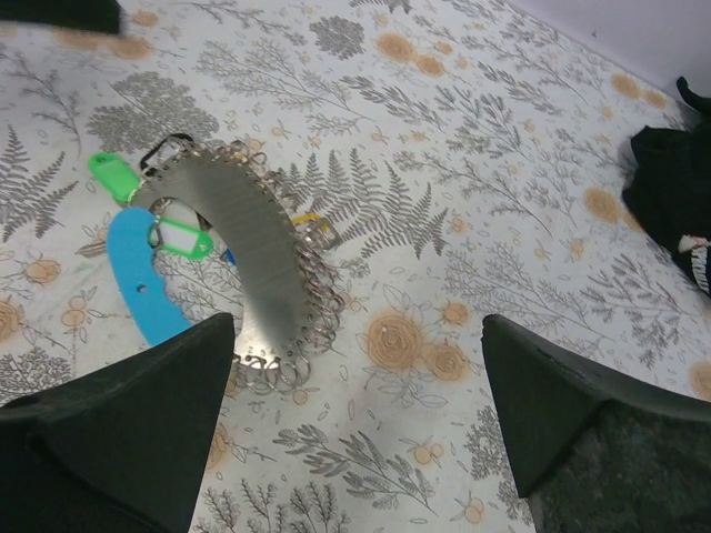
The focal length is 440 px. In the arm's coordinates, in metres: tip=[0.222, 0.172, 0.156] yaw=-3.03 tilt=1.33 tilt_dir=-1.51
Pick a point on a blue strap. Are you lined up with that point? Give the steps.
Blue strap: pixel (159, 319)
Where the gripper would land, going straight down: (311, 400)
Offset right in the image ≈ -0.100 m
Offset up in the image ≈ 0.044 m
Image right, in the arm's axes = (cos(yaw), sin(yaw)) = (cos(-3.03), sin(-3.03)) = (-0.994, -0.111)
Image up, in the arm's axes = (-sin(yaw), cos(yaw)) = (0.111, -0.994)
Move = offset right × image right + offset up × image up = -0.100 × (-0.994, -0.111) + 0.044 × (0.111, -0.994) = (0.104, -0.033) m
Goal = tip + move = (0.222, 0.172) + (0.104, -0.033) = (0.326, 0.139) m
Distance to move = √(0.104² + (-0.033)²) = 0.109 m
Lined up (within 0.02 m)? 0.109 ≥ 0.02, so no
